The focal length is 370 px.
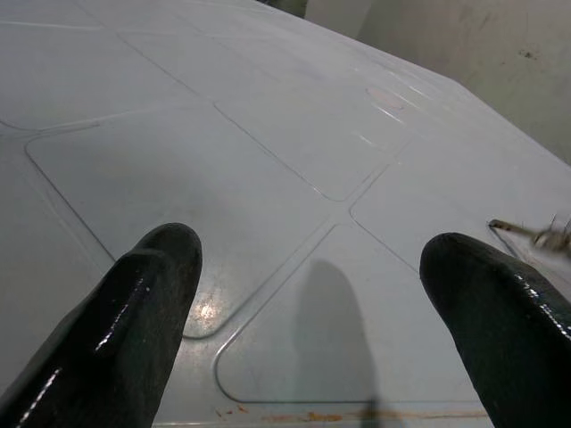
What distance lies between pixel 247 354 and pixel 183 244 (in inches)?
1.60

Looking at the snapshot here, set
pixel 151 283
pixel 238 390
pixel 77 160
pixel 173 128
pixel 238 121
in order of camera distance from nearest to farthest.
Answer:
1. pixel 151 283
2. pixel 238 390
3. pixel 77 160
4. pixel 173 128
5. pixel 238 121

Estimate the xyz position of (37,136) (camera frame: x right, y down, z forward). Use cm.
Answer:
(-10.2, -3.2, 14.6)

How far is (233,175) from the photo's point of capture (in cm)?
17.9

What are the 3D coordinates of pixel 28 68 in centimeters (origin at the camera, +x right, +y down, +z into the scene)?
(-13.4, -7.5, 18.4)

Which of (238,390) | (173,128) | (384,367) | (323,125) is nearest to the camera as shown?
(238,390)

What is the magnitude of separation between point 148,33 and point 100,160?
0.199 m

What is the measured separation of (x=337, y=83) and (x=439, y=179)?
6.97 inches

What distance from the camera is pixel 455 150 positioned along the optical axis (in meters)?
0.366

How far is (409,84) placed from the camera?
1.879 feet

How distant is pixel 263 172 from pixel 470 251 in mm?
125

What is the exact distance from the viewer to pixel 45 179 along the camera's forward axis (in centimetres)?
13.0

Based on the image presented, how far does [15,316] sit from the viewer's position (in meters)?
0.091

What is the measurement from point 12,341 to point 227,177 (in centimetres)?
10.8

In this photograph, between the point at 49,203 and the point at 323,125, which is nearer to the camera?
the point at 49,203

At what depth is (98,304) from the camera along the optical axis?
0.062 meters

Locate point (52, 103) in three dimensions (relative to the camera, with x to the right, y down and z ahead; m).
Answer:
(-0.111, -0.052, 0.167)

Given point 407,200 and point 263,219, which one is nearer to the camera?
point 263,219

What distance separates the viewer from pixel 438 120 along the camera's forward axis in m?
0.439

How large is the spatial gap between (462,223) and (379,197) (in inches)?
2.46

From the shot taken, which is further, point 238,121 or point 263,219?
point 238,121

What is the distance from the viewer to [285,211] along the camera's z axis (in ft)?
0.564

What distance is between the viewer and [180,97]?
0.226 meters
